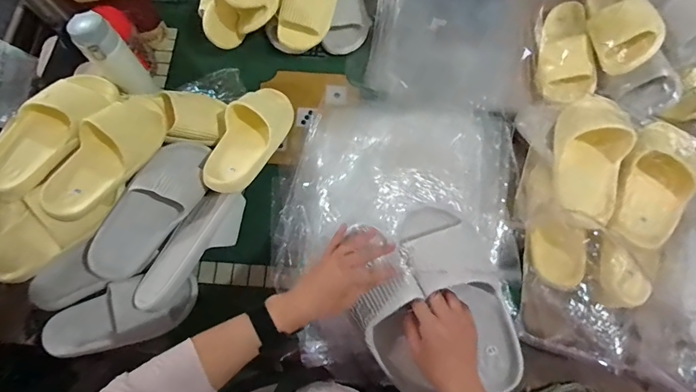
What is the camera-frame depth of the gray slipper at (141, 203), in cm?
66.8
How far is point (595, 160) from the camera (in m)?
0.59
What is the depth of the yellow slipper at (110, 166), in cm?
66.4
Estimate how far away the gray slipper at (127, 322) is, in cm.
66.2
